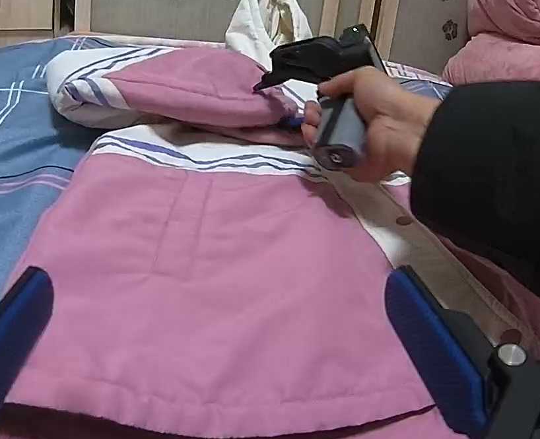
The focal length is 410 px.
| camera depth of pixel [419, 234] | 33 cm |
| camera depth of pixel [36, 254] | 20 cm |
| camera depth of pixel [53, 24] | 103 cm |
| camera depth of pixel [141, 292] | 22 cm |
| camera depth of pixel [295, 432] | 17 cm |
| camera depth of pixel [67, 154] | 35 cm |
